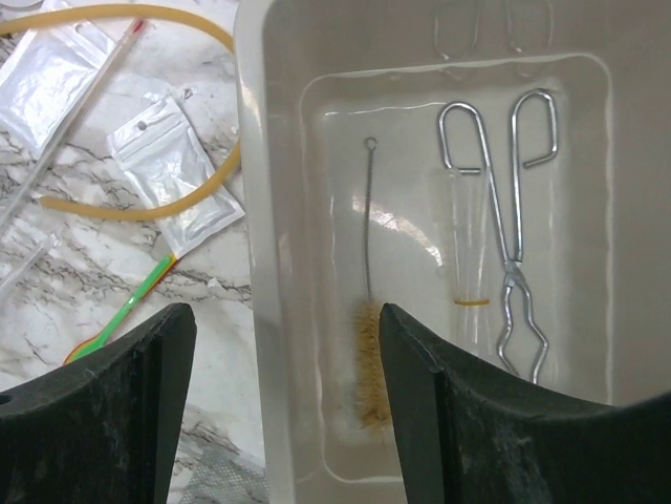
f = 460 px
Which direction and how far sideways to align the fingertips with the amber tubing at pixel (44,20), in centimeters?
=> Maybe 17.4 cm to the left.
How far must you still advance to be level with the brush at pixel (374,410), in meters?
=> 0.043 m more.
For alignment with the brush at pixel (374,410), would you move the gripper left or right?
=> My answer: right.
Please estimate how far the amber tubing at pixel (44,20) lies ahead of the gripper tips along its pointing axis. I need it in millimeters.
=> 246 mm ahead.
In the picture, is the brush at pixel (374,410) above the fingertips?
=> No.
